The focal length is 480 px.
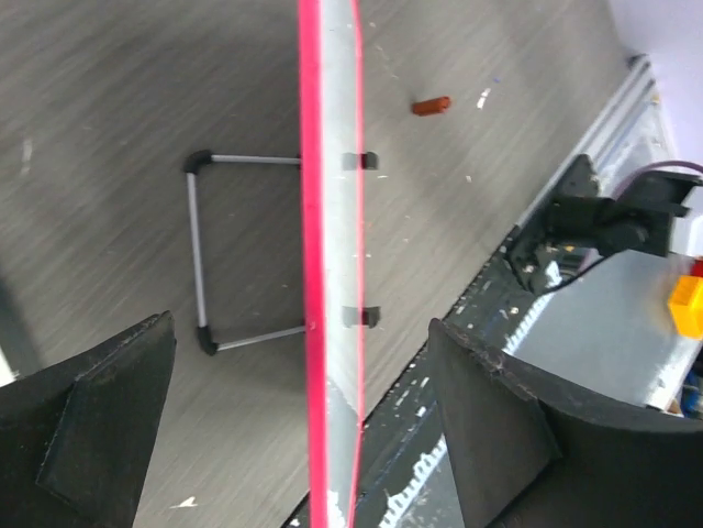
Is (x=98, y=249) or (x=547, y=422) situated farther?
(x=98, y=249)

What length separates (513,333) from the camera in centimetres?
61.9

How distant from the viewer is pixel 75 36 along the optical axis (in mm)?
293

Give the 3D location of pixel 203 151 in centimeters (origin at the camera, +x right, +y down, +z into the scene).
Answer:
(-11.3, -8.6, 35.4)

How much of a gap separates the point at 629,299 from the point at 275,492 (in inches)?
25.46

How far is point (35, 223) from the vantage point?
29.2cm

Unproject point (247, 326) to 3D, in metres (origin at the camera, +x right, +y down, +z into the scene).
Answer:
(-0.088, 0.052, 0.395)

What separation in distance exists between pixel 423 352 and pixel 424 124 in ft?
0.789

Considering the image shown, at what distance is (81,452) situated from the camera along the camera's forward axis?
0.081 m

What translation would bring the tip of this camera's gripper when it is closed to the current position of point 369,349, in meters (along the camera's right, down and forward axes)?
(0.034, 0.067, 0.332)

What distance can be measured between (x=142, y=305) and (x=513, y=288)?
0.445 m

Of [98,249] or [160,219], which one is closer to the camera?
[98,249]

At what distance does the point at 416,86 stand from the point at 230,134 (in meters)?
0.207

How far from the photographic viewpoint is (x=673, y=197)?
51.3 cm

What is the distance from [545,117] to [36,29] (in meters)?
0.546

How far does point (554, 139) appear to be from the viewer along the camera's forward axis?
2.047ft

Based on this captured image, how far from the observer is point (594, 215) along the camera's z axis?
57.2cm

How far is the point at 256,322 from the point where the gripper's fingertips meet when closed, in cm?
26.1

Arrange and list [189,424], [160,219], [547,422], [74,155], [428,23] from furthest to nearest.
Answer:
[428,23] → [189,424] → [160,219] → [74,155] → [547,422]

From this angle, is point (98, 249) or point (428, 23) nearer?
point (98, 249)

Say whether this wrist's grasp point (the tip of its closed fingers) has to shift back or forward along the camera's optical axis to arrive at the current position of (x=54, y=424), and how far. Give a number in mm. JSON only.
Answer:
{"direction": "back", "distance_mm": 76}

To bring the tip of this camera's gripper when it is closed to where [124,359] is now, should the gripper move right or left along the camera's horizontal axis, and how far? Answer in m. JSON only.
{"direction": "left", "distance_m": 0.034}

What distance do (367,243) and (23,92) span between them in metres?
0.300

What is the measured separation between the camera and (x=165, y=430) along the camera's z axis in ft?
1.187

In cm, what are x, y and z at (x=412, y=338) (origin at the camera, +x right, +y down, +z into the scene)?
(6.4, 7.9, 51.5)

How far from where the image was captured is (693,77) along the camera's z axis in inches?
28.33

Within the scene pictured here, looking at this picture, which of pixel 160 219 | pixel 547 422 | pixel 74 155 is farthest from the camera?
pixel 160 219
